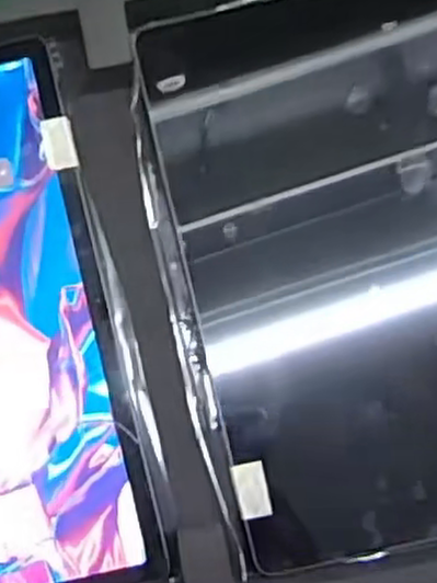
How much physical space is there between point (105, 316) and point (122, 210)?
51 millimetres

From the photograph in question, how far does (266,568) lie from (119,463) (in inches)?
3.10

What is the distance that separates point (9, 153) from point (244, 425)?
163mm

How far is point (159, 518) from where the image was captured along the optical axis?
34.4 centimetres

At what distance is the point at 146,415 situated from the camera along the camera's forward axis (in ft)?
1.162

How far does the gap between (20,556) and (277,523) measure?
11.4cm

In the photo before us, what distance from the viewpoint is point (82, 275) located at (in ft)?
1.175

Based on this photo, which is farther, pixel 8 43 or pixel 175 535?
pixel 8 43

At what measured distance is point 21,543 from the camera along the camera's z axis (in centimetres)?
33.9

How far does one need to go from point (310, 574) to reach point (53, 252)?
183 millimetres

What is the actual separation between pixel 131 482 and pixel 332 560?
94mm

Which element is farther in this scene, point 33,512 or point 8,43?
point 8,43

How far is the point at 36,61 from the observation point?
0.380 metres

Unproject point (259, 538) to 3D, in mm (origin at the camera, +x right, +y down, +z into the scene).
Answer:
(18, 108, 344)

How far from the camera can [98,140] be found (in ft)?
1.235

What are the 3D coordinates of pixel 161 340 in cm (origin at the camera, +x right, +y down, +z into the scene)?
(-2.6, 2.2, 36.3)

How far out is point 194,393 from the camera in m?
0.360

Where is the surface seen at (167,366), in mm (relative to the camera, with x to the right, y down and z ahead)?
(-24, 34, 361)

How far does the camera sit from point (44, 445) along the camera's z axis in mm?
345

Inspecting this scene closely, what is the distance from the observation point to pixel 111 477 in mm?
345
